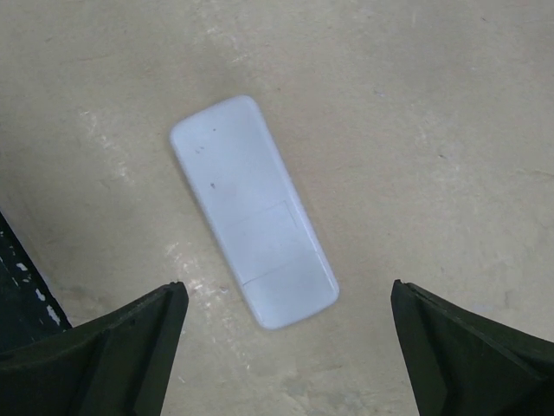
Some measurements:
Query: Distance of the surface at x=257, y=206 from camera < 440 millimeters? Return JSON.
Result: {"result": true}
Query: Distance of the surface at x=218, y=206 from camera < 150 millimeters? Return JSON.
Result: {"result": false}
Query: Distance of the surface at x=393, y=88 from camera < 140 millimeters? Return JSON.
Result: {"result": false}
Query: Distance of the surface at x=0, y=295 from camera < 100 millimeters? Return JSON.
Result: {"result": false}
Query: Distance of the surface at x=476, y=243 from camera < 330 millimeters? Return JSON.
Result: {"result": true}
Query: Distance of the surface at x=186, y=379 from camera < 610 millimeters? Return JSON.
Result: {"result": true}
